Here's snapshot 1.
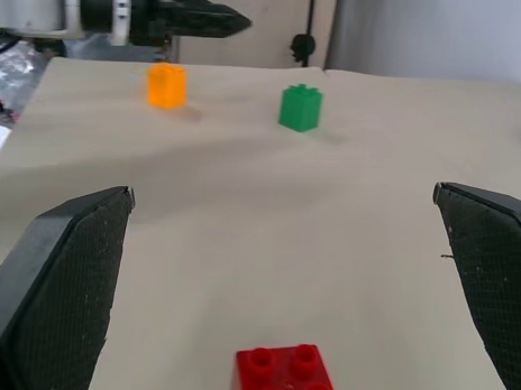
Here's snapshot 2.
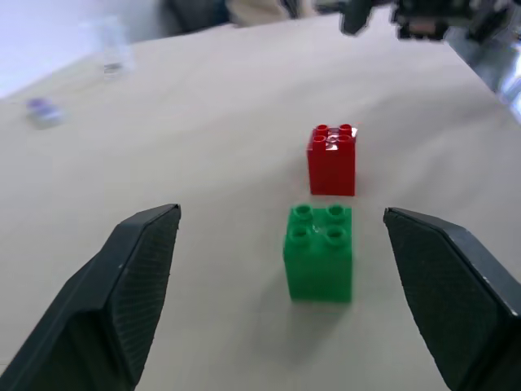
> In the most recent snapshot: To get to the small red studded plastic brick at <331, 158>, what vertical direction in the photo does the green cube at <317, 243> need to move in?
up
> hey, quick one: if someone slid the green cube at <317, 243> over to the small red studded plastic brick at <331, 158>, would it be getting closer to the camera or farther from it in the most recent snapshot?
farther
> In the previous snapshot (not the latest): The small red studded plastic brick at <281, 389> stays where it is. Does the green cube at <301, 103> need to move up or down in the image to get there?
down
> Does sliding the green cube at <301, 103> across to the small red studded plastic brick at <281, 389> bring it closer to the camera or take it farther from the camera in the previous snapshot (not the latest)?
closer
